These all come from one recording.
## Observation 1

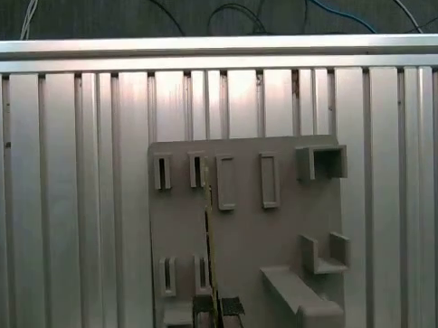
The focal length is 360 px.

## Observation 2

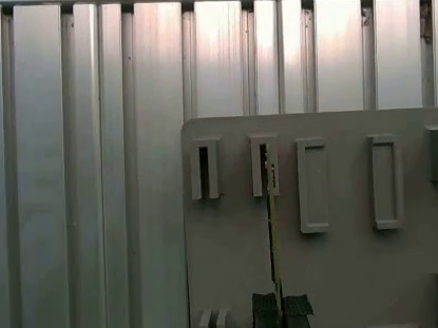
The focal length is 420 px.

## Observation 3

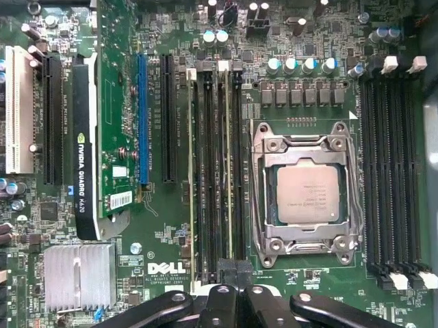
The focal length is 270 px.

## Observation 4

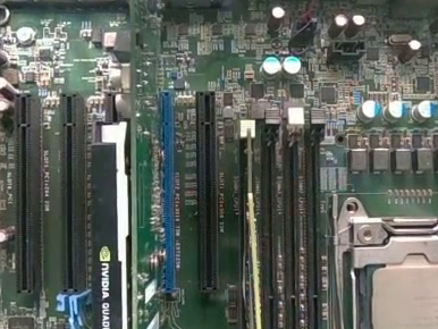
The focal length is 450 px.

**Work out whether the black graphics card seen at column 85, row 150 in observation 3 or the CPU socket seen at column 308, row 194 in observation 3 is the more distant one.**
Looks like the CPU socket.

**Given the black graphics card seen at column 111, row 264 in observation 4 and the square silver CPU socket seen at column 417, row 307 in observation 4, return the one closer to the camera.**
Should be the black graphics card.

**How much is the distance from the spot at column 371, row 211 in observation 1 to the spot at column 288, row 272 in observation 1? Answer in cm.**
I get 11.9 cm.

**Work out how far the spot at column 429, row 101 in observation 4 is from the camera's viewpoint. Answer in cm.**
Approximately 21.5 cm.

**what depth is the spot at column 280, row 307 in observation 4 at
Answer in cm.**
Depth: 20.2 cm.

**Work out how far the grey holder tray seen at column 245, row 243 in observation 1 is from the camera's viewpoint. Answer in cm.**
The camera is 38.8 cm from the grey holder tray seen at column 245, row 243 in observation 1.

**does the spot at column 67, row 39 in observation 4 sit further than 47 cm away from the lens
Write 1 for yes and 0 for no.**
0

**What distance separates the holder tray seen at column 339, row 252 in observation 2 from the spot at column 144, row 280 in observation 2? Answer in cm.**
It's about 12.8 cm.

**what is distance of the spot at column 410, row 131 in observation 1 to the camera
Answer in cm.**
41.5 cm from the camera.

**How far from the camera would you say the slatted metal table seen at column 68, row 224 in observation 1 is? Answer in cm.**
That's 37.7 cm.

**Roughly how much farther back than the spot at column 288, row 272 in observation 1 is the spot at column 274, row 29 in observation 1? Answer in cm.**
The gap is 88.6 cm.

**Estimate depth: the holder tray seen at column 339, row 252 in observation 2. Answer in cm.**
26.6 cm.

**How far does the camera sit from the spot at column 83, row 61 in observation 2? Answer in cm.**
Looks like 28.2 cm.

